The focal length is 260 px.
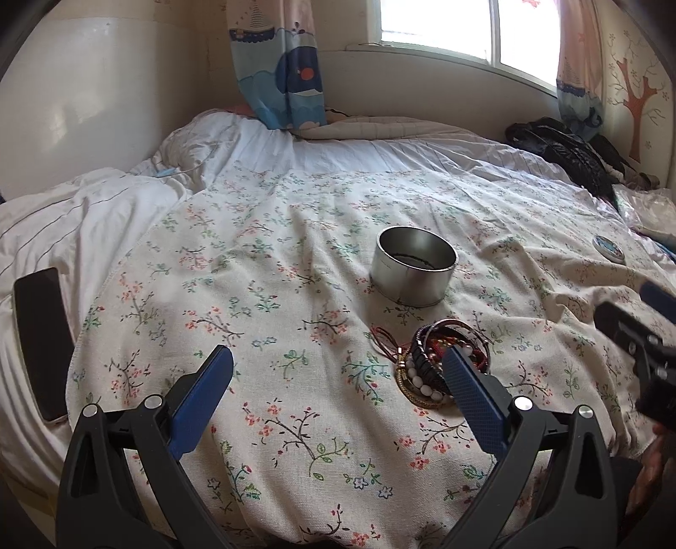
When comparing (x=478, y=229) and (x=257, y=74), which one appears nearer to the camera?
(x=478, y=229)

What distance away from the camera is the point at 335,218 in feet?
1.409

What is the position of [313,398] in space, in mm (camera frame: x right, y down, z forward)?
(-18, 98, 190)

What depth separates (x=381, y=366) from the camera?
203mm

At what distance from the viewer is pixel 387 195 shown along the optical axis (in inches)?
19.19

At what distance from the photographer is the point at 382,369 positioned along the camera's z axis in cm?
20.0

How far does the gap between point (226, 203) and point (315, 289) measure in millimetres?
309

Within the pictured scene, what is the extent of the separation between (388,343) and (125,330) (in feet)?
0.858

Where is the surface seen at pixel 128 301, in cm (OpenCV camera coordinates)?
(-22.2, 2.9, 21.3)

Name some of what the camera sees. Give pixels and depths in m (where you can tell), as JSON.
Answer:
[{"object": "round metal tin", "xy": [412, 270], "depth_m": 0.254}, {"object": "cream bedspread", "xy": [262, 296], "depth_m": 0.292}, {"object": "dark phone", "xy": [40, 342]}, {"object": "white striped sheet", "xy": [64, 224]}]

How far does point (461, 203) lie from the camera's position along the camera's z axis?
46.8 centimetres

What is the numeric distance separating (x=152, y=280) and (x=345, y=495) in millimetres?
300

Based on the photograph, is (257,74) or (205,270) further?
(257,74)

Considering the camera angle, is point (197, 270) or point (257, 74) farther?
point (257, 74)

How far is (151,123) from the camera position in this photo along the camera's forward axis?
59.5 centimetres

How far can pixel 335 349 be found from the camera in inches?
8.91

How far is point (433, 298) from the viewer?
27.6 cm

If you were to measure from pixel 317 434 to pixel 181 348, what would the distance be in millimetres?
124
